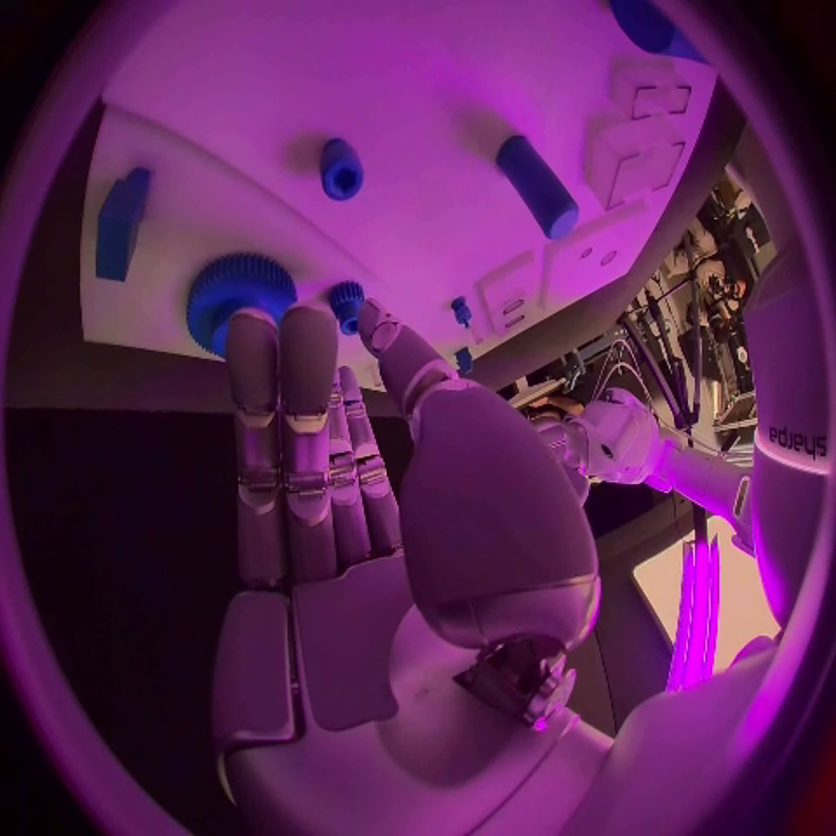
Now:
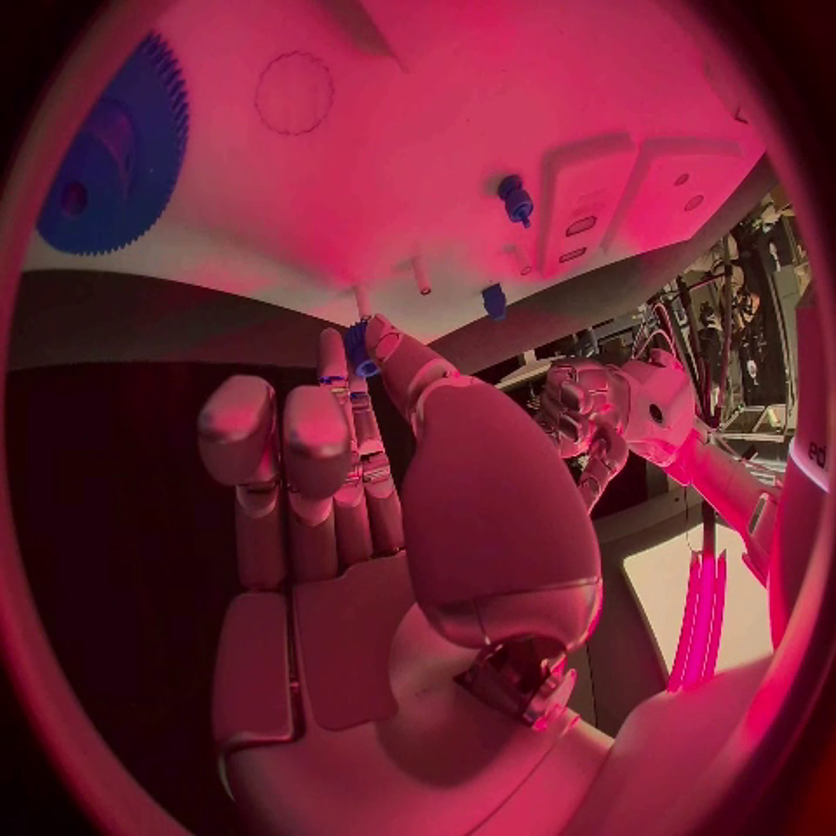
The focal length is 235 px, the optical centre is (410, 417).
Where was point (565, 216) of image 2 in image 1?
[499, 306]
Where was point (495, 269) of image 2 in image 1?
[461, 339]
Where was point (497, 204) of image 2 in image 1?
[450, 313]
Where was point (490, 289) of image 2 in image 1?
[460, 352]
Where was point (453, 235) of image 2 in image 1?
[427, 332]
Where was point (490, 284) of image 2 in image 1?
[460, 348]
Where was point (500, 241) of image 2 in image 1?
[459, 327]
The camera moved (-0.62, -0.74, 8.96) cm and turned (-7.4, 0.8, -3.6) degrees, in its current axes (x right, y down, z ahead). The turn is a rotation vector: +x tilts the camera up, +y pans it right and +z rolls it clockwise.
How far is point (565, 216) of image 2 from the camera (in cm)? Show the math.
Same point in image 1: (499, 306)
Lens distortion: too large to triangulate
Depth by eye ≈ 10.4 cm
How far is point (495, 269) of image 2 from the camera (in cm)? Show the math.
Same point in image 1: (461, 339)
Lens distortion: too large to triangulate
Depth by eye ≈ 16.4 cm
